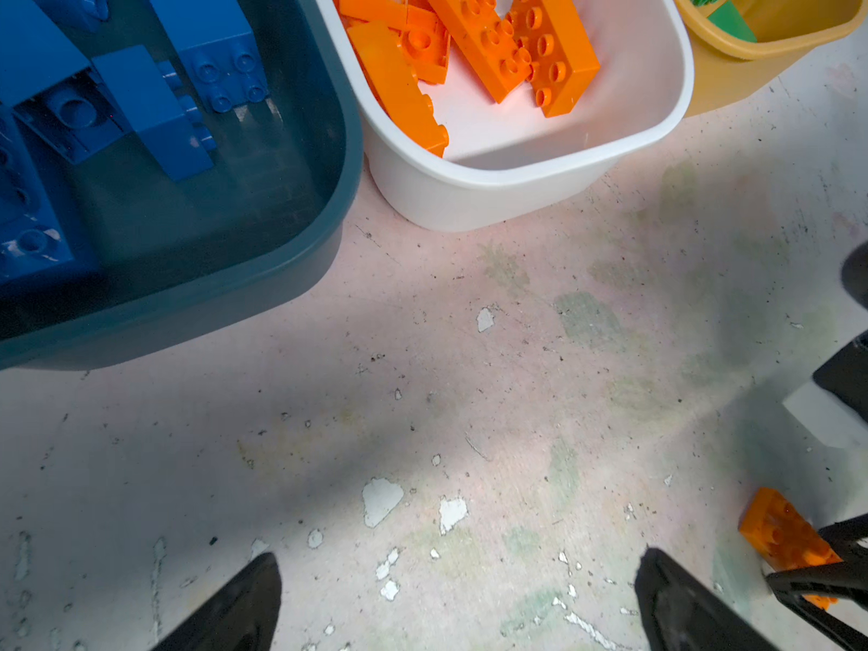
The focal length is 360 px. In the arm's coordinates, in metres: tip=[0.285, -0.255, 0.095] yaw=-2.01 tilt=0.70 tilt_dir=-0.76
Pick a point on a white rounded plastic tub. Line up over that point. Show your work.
White rounded plastic tub: at (512, 177)
Where the gripper would land: (407, 502)
Offset right in the picture: about 0.027 m
Offset up in the picture: about 0.119 m
Picture right, in the arm's axes = (cos(yaw), sin(yaw)) = (cos(-2.01), sin(-2.01)) = (-0.425, -0.905)
Picture up, in the arm's axes = (-sin(yaw), cos(yaw)) = (0.905, -0.425)
Move = offset right * picture right + offset up * picture up = 0.027 * (-0.425, -0.905) + 0.119 * (0.905, -0.425) = (0.096, -0.075) m
New position = tip + move = (0.285, -0.255) + (0.096, -0.075) = (0.381, -0.330) m
Length of the move = sqrt(0.096^2 + (-0.075)^2) = 0.122 m
Lined up before moving (within 0.02 m)? 0.122 >= 0.02, so no
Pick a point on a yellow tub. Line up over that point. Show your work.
Yellow tub: at (736, 66)
Where the gripper would land: (407, 502)
Offset right in the picture: about 0.168 m
Offset up in the picture: about 0.215 m
Picture right, in the arm's axes = (cos(yaw), sin(yaw)) = (cos(-2.01), sin(-2.01)) = (-0.425, -0.905)
Picture up, in the arm's axes = (-sin(yaw), cos(yaw)) = (0.905, -0.425)
Move = offset right * picture right + offset up * picture up = 0.168 * (-0.425, -0.905) + 0.215 * (0.905, -0.425) = (0.123, -0.243) m
New position = tip + move = (0.285, -0.255) + (0.123, -0.243) = (0.408, -0.498) m
Length of the move = sqrt(0.123^2 + (-0.243)^2) = 0.272 m
Lined up before moving (within 0.02 m)? 0.272 >= 0.02, so no
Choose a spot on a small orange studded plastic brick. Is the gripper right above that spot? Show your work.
Small orange studded plastic brick: at (780, 534)
Where the gripper would land: (407, 502)
Offset right in the picture: about 0.212 m
Offset up in the picture: about -0.024 m
Picture right, in the arm's axes = (cos(yaw), sin(yaw)) = (cos(-2.01), sin(-2.01)) = (-0.425, -0.905)
Picture up, in the arm's axes = (-sin(yaw), cos(yaw)) = (0.905, -0.425)
Move = offset right * picture right + offset up * picture up = 0.212 * (-0.425, -0.905) + (-0.024) * (0.905, -0.425) = (-0.112, -0.182) m
New position = tip + move = (0.285, -0.255) + (-0.112, -0.182) = (0.173, -0.437) m
Length of the move = sqrt((-0.112)^2 + (-0.182)^2) = 0.214 m
Lined up (within 0.02 m)? 0.214 >= 0.02, so no
